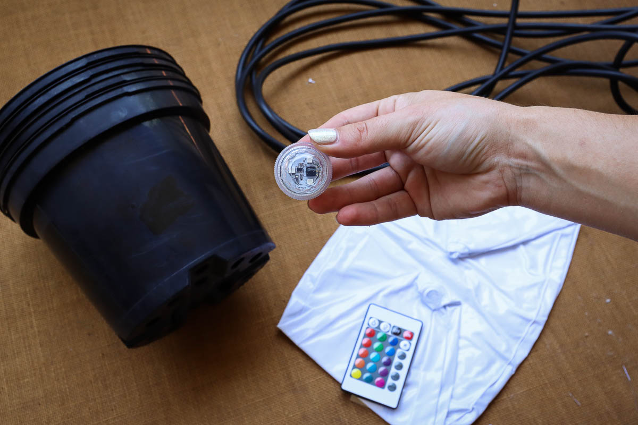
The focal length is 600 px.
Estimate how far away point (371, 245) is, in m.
0.48
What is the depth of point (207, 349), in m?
0.44
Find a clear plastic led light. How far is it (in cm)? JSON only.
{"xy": [303, 171], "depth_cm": 37.2}
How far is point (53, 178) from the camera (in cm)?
35.9
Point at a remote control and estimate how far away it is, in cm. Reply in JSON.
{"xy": [382, 356], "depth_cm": 44.3}
